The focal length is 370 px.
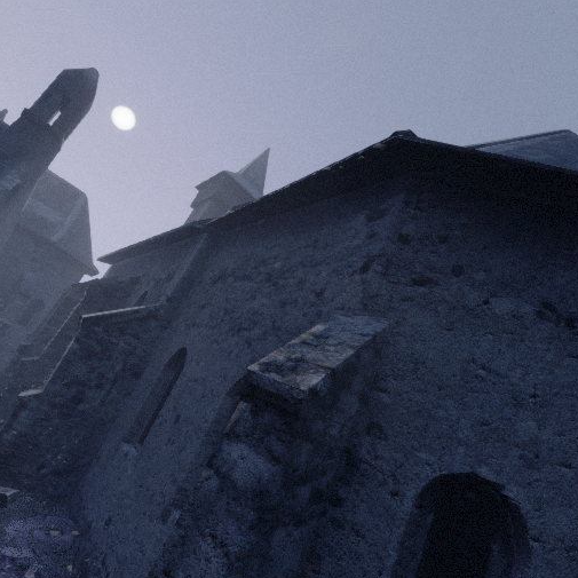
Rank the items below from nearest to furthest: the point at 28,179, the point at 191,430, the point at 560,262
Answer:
the point at 560,262, the point at 191,430, the point at 28,179

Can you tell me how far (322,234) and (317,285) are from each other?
108 cm

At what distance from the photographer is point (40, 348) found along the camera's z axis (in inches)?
578

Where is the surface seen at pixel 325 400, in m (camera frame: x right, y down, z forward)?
(0.32, 0.95, 3.05)

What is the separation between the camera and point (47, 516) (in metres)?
6.80

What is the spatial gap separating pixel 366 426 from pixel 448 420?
0.82 m

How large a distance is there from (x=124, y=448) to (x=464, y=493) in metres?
6.13

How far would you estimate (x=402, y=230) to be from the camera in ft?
14.9

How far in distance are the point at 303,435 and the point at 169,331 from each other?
647cm

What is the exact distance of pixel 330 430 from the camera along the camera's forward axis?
3.23 meters

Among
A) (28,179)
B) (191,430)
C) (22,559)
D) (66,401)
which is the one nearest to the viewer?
(191,430)

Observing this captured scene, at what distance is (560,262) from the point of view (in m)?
3.99

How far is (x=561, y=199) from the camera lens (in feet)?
13.7

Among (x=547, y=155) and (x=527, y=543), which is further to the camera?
(x=547, y=155)

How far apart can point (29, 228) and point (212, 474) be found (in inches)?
947

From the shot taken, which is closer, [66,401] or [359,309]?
[359,309]

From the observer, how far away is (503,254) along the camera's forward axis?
13.7 feet

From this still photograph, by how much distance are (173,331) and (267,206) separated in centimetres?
361

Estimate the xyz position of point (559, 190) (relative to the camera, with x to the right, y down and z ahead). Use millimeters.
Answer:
(3044, -1102, 4020)

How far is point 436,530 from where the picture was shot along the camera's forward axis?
10.7 ft

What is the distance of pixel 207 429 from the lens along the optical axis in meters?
5.20

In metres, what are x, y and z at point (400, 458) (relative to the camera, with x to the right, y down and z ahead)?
(1.11, 1.69, 3.50)

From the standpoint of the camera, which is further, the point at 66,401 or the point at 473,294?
the point at 66,401
